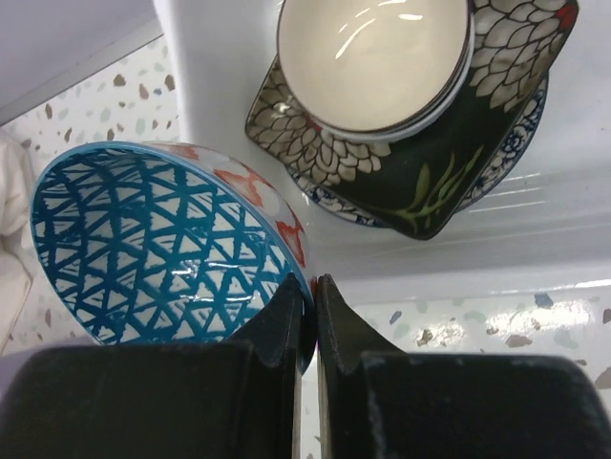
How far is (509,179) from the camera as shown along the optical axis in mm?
324

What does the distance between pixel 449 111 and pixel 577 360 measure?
0.241m

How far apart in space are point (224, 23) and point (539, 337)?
1.254 feet

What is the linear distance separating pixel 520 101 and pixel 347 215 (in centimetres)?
14.8

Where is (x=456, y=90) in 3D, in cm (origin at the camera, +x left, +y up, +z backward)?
(-8.9, 9.0, -23.2)

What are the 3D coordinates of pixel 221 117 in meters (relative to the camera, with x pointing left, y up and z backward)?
(0.072, 0.093, -0.294)

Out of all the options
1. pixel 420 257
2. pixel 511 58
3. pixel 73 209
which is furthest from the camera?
pixel 420 257

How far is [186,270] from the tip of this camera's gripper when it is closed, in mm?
70

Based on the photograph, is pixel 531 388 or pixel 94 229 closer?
pixel 531 388

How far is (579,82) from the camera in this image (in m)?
0.302

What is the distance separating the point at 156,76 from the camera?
0.437 metres

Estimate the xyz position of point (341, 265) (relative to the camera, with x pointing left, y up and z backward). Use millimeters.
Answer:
(-29, -30, -384)

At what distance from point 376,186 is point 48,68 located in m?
0.471

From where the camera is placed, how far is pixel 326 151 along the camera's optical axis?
0.319m

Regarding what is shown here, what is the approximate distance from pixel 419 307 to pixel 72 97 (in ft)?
1.639

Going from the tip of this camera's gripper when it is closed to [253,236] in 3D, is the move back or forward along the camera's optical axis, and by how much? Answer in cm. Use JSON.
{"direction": "forward", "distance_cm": 2.9}

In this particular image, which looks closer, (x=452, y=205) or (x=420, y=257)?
(x=452, y=205)

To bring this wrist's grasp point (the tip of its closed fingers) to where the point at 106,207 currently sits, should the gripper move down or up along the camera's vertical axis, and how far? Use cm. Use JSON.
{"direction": "up", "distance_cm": 3.0}

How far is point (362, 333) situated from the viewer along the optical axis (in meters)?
0.086

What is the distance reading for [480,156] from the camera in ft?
0.879

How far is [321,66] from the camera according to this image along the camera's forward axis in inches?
8.99

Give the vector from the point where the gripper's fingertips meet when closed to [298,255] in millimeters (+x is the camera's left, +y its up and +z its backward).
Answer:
(3, 11, 28)

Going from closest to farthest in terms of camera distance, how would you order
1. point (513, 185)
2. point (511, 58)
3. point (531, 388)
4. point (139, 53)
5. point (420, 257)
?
point (531, 388) → point (511, 58) → point (513, 185) → point (420, 257) → point (139, 53)

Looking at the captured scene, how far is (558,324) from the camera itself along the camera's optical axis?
1.062ft

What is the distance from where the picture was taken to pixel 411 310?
0.364 m

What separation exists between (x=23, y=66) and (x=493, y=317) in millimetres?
622

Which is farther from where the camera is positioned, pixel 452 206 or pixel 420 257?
pixel 420 257
